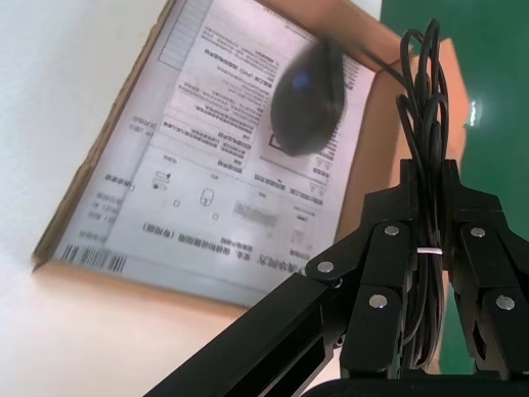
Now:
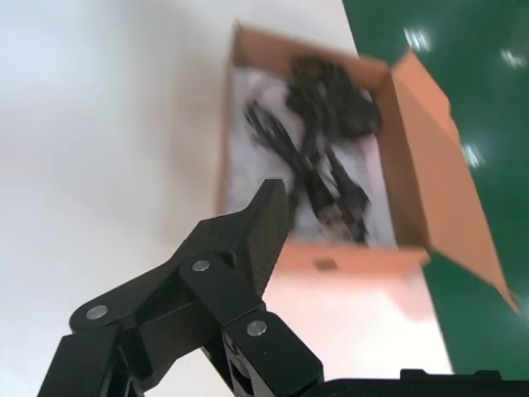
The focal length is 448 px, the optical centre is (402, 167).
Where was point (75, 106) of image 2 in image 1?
out of view
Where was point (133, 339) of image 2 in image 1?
on the gripper
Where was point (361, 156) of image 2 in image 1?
[325, 145]
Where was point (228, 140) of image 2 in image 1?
[148, 69]
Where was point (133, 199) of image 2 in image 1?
out of view
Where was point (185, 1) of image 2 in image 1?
out of view
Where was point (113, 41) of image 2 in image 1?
out of view
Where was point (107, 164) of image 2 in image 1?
out of view
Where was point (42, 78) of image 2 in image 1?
out of view
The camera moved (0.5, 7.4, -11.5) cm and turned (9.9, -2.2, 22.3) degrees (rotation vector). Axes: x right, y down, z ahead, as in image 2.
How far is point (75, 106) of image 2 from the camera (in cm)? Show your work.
In image 1: out of view, so can't triangulate
Depth by eye: about 36.2 cm
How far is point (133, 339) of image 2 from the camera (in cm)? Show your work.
In image 1: it moves with the camera, so can't triangulate
Depth by eye: about 8.6 cm
